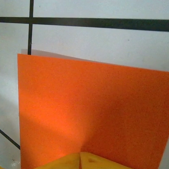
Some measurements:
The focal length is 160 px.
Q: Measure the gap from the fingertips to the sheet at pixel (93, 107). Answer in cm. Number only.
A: 3.4
